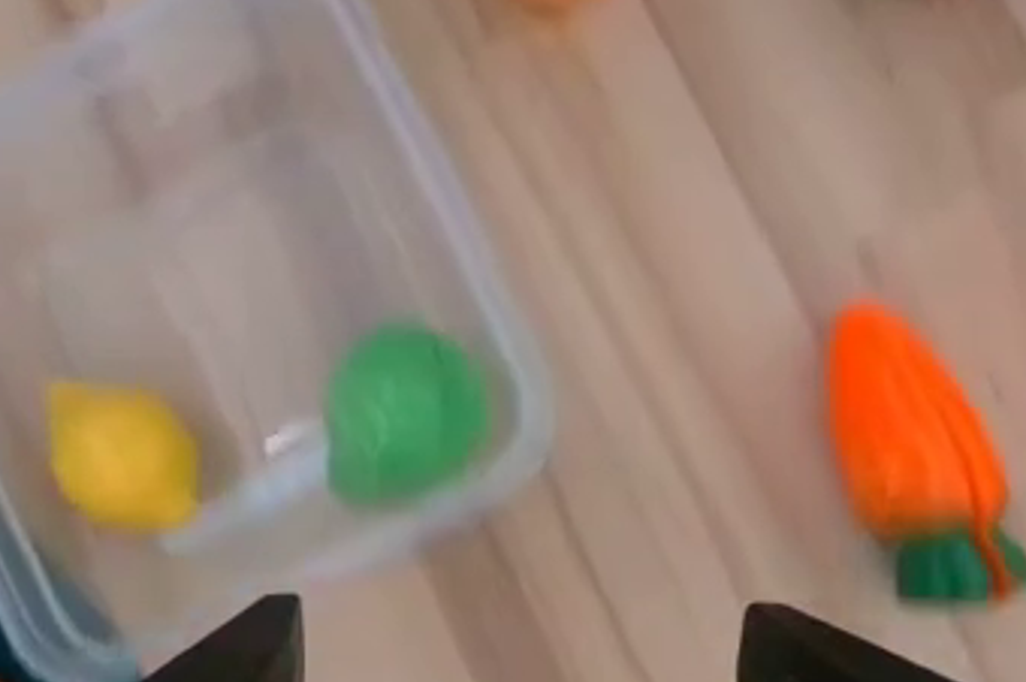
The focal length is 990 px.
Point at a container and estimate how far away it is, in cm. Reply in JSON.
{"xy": [161, 221], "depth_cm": 34.2}
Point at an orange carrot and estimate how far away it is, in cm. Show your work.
Location: (924, 478)
Opposite edges: (842, 314), (984, 597)
Apparent size = sqrt((984 - 842)**2 + (597 - 314)**2) = 317 px
Actual size ~ 8.9 cm
Distance from the camera = focal length * actual size / apparent size = 990 * 8.9 / 317 = 27.8 cm
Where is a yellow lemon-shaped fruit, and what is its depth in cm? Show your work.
Location: (119, 439)
Opposite edges: (52, 457), (197, 457)
Apparent size = 197 - 52 = 145 px
Actual size ~ 4.3 cm
Distance from the camera = focal length * actual size / apparent size = 990 * 4.3 / 145 = 29.4 cm
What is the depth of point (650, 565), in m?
0.315
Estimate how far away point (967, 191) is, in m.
0.299
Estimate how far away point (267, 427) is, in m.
0.336
